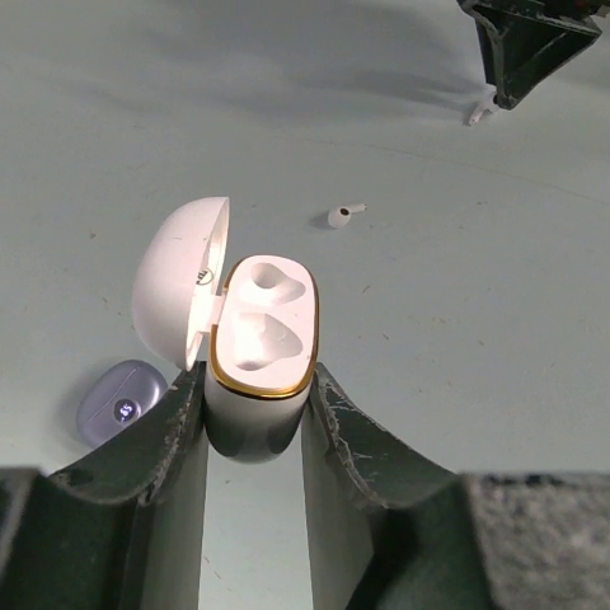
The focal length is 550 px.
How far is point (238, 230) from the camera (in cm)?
41.4
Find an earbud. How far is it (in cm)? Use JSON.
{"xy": [343, 212], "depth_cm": 40.2}
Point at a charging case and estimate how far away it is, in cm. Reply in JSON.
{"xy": [253, 318], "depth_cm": 12.2}
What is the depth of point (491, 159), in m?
0.42
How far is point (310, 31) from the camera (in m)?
0.48
